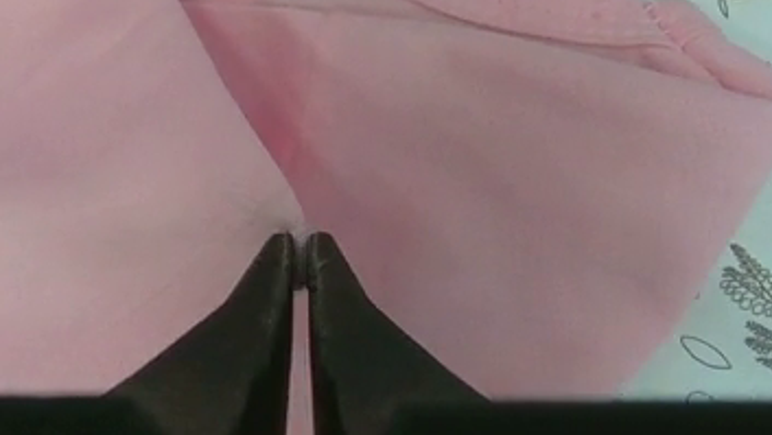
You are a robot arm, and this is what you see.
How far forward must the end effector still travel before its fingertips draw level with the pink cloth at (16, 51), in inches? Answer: 2.4 inches forward.
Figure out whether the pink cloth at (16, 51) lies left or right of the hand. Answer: The answer is left.
